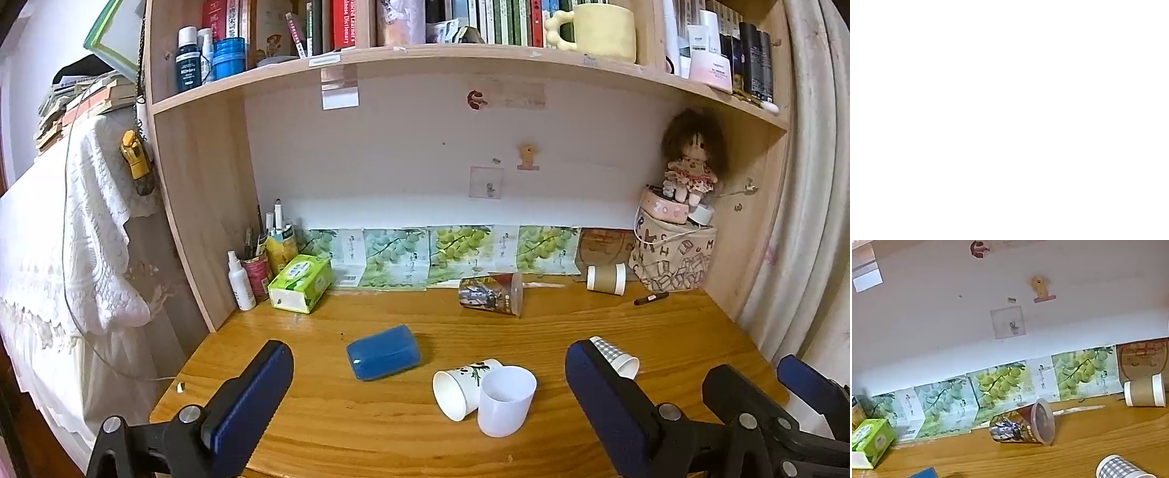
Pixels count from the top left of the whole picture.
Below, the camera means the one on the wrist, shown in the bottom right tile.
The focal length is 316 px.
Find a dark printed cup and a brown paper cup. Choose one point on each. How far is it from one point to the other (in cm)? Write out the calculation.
Dark printed cup: at (1025, 425), depth ≈ 57.7 cm
Brown paper cup: at (1145, 391), depth ≈ 60.1 cm
Difference in the image plane ≈ 25.2 cm
Depth difference = 60.1 - 57.7 = 2.4 cm
Distance = √(difference in the image plane² + depth difference²) = √(25.2² + 2.4²) = 25.3 cm
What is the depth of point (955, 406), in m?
0.805
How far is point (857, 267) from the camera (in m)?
0.640
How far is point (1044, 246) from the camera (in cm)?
61.1
